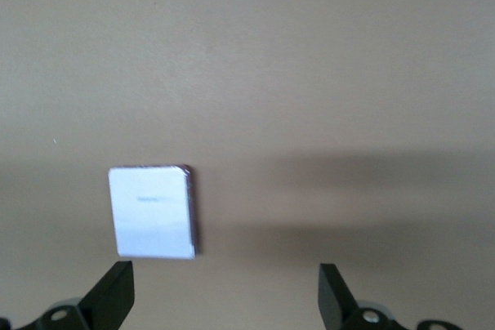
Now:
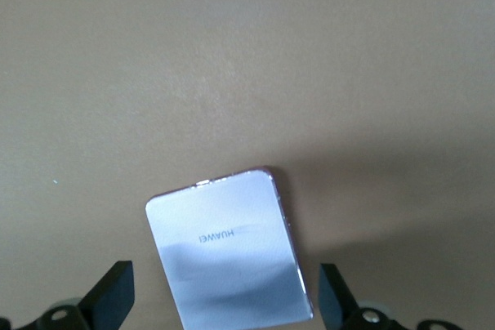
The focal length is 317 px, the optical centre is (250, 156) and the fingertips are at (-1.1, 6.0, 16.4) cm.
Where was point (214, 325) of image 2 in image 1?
[136, 249]
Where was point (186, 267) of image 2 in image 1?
[126, 213]
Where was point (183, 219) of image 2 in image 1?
[129, 185]
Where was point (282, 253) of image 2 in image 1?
[181, 217]
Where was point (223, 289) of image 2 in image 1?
[144, 230]
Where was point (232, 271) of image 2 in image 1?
[151, 221]
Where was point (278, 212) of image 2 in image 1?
[184, 194]
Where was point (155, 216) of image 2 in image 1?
[114, 179]
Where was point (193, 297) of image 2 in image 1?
[126, 231]
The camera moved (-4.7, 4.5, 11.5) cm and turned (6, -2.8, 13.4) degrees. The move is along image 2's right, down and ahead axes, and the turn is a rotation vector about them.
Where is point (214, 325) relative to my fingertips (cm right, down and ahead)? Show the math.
Match in image 1: (136, 249)
Lens distortion: small
Without the rotation = (136, 249) rotated by (-6, 2.8, -13.4) degrees = (178, 308)
Disparity in x = 178 - 214 = -36 px
Pixels from centre = 178 - 250 = -72 px
Depth = (focal length * move right - pixels from centre * move ahead) / disparity = (317 * (-4.7) - (-72) * 11.5) / (-36) = (-1489.9 - (-828)) / (-36) = -661.9 / (-36) = 18.4 cm
Right of the camera = (x - centre x) * depth / focal length = (214 - 250) * 18.4 / 317 = -2.1 cm
Down from the camera = (y - centre y) * depth / focal length = (325 - 156) * 18.4 / 317 = 9.8 cm
Offset = (right, down, depth) - fingertips = (-2.1, 9.8, 18.4) - (-1.1, 6.0, 16.4) = (-1.0, 3.8, 2.0) cm
Between the fingers? no
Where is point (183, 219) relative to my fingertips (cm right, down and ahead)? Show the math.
Match in image 1: (129, 185)
Lens distortion: small
Without the rotation = (129, 185) rotated by (-6, 2.8, -13.4) degrees = (158, 244)
Disparity in x = 158 - 183 = -25 px
Pixels from centre = 158 - 250 = -92 px
Depth = (focal length * move right - pixels from centre * move ahead) / disparity = (317 * (-4.7) - (-92) * 11.5) / (-25) = (-1489.9 - (-1058)) / (-25) = -431.9 / (-25) = 17.3 cm
Right of the camera = (x - centre x) * depth / focal length = (183 - 250) * 17.3 / 317 = -3.7 cm
Down from the camera = (y - centre y) * depth / focal length = (219 - 156) * 17.3 / 317 = 3.4 cm
Offset = (right, down, depth) - fingertips = (-3.7, 3.4, 17.3) - (-1.1, 6.0, 16.4) = (-2.6, -2.6, 0.9) cm
Between the fingers? no
